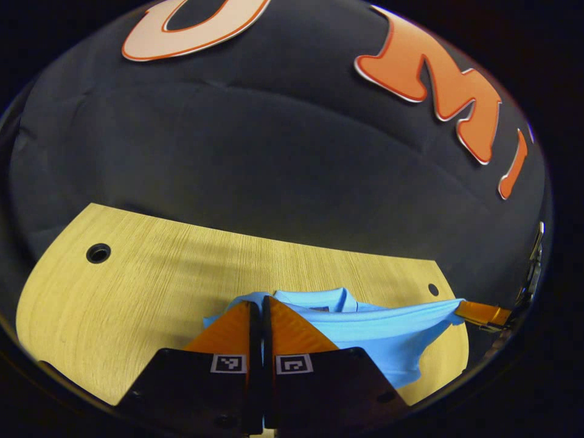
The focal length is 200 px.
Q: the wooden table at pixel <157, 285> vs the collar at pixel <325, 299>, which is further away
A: The collar, by depth.
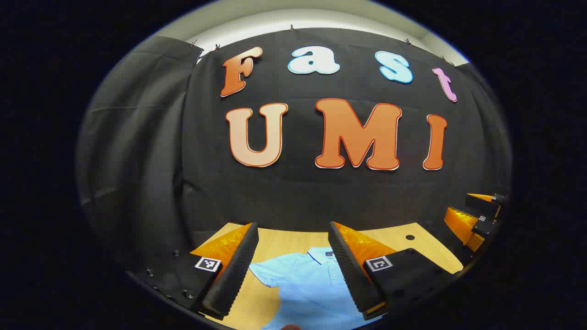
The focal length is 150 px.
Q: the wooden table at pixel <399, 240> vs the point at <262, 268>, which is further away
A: The wooden table at pixel <399, 240>, by depth.
